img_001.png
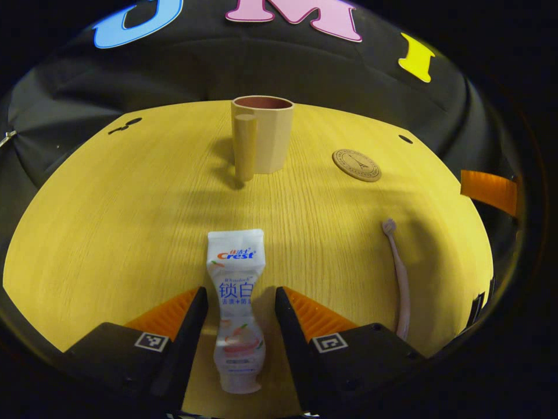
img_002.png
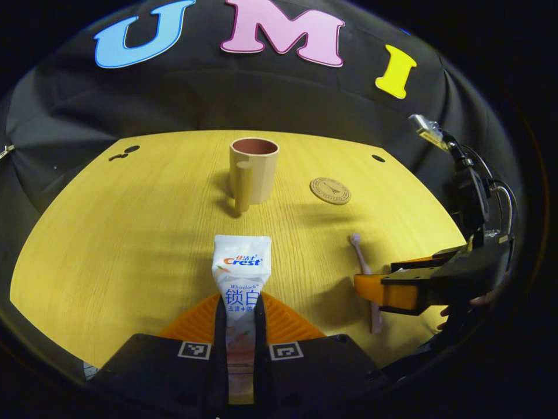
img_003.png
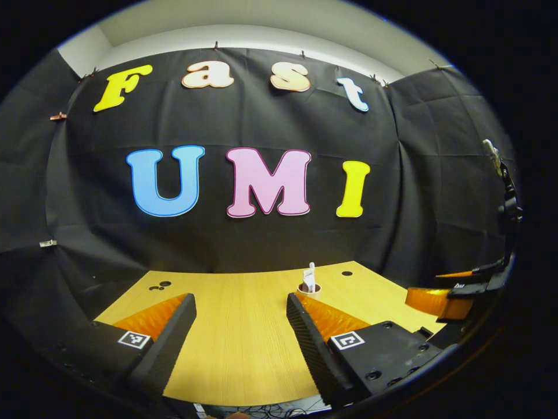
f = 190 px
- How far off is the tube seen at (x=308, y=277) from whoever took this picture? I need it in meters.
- about 0.528 metres
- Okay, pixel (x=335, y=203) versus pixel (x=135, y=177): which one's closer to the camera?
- pixel (x=135, y=177)
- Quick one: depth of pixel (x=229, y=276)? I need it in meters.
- about 0.736 metres
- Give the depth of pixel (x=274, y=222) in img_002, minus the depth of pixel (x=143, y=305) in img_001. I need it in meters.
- 0.177 metres
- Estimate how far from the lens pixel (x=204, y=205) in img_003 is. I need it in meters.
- about 0.658 metres
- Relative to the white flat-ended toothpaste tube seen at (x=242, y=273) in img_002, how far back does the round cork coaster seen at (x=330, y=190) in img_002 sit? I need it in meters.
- about 0.249 metres
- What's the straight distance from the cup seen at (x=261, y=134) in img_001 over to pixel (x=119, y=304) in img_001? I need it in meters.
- about 0.255 metres
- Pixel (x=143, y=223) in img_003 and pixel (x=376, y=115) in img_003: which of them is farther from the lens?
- pixel (x=376, y=115) in img_003
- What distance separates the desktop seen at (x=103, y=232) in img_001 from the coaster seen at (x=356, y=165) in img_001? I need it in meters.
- about 0.384 metres
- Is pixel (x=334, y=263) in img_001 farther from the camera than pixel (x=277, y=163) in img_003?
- no
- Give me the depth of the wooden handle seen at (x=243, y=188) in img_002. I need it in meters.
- about 0.247 metres
